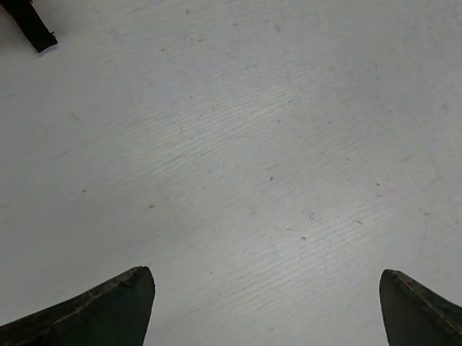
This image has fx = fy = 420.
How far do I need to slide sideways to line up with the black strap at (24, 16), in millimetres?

left by 160mm

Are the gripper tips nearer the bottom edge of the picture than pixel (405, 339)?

no

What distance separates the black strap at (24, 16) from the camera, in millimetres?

around 265mm

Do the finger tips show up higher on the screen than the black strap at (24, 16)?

no

